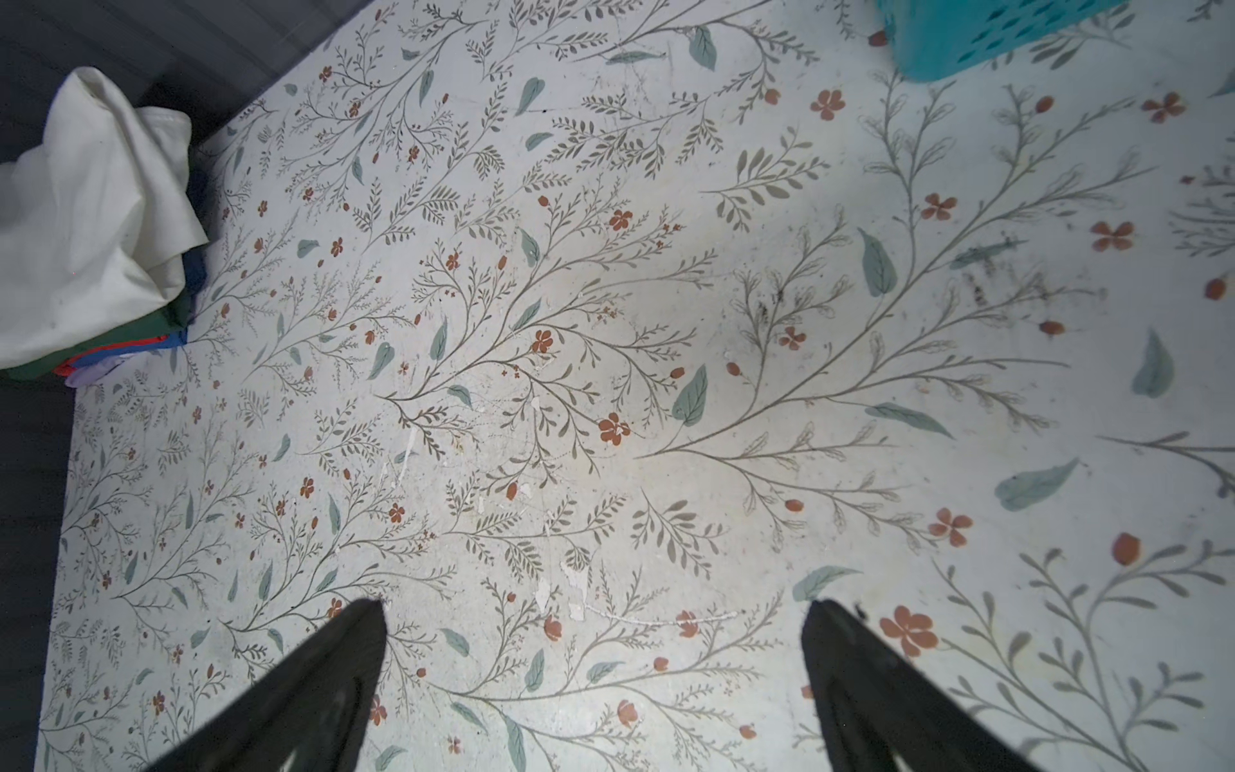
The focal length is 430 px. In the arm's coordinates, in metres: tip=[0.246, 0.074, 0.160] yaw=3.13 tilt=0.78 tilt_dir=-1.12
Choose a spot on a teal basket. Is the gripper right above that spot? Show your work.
Teal basket: at (945, 36)
Going straight down, the gripper lands at: (707, 536)
Offset right in the picture: about 0.120 m
Offset up in the picture: about 0.197 m
Picture right, in the arm's axes = (cos(yaw), sin(yaw)) = (cos(3.13), sin(3.13)) = (-1.000, 0.012)
Picture up, in the arm's axes = (-sin(yaw), cos(yaw)) = (-0.012, -1.000)
Move = offset right * picture right + offset up * picture up = 0.120 * (-1.000, 0.012) + 0.197 * (-0.012, -1.000) = (-0.122, -0.196) m
New position = tip + move = (0.246, 0.074) + (-0.122, -0.196) = (0.124, -0.122) m
Distance to move = sqrt((-0.122)^2 + (-0.196)^2) = 0.231 m
Lined up (within 0.02 m)? 0.231 >= 0.02, so no
